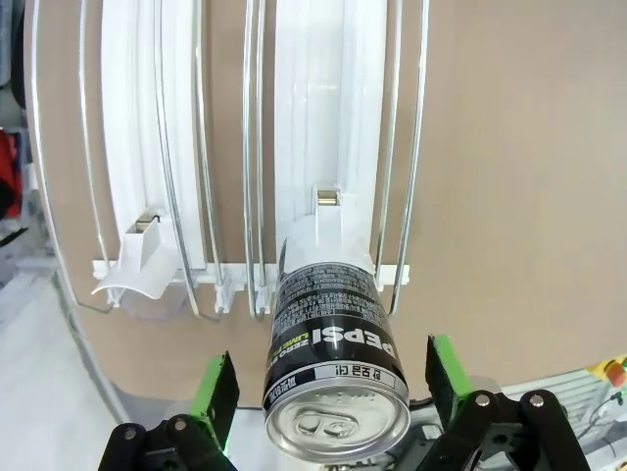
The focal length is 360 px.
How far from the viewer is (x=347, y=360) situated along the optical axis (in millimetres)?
110

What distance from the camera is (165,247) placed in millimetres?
232

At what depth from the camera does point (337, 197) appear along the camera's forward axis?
21.3 cm

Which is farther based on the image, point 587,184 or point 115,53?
point 587,184

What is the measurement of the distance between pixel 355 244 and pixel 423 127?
9.0cm

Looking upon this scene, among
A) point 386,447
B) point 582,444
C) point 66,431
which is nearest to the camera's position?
point 386,447

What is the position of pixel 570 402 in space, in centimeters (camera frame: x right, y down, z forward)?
(56.4, 35.4, 57.8)

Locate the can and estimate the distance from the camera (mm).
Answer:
(333, 368), 106 mm

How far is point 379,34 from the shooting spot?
18.3cm

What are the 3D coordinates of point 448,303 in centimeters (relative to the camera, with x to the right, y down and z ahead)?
(11.1, 5.2, 27.9)

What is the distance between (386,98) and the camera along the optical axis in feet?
0.678

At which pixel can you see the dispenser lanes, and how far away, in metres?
[323, 118], 0.205 metres

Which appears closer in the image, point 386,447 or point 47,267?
point 386,447

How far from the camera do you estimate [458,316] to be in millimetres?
285

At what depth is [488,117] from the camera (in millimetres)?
212

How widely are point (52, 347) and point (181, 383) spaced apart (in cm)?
135.7

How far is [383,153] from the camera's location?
0.733 feet

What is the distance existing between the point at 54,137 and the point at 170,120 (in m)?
0.102

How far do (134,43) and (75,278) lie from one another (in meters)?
0.198
